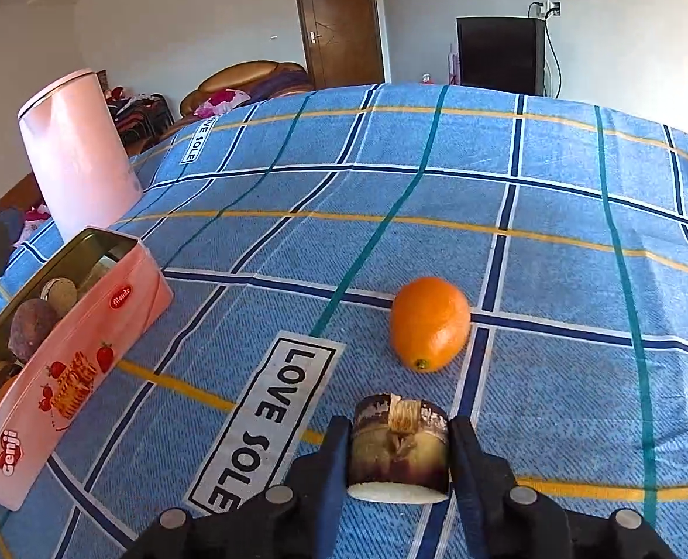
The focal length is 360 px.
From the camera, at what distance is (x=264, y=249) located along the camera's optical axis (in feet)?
0.797

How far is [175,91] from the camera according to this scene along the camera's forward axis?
3.439 meters

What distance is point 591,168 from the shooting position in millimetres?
244

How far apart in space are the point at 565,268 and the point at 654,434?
10.9 cm

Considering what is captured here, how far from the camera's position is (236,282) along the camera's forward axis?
0.725 ft

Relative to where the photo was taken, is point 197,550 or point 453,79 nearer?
point 197,550

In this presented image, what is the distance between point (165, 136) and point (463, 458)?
3.678 metres

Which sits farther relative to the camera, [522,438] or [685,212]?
[685,212]

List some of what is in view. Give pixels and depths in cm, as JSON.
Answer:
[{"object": "blue checked cloth", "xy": [568, 294], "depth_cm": 16.2}]

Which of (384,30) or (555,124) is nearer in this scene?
(555,124)

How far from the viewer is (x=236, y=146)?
0.402 metres

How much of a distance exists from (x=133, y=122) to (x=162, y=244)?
3917mm

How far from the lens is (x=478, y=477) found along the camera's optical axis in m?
0.074

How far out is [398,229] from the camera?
23.3cm

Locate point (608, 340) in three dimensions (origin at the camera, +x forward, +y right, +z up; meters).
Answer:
(0.133, 0.122, -0.025)

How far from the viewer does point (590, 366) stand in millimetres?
126

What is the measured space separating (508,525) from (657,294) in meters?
0.169

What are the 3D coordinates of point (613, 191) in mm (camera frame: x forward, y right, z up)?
(230, 216, 83)
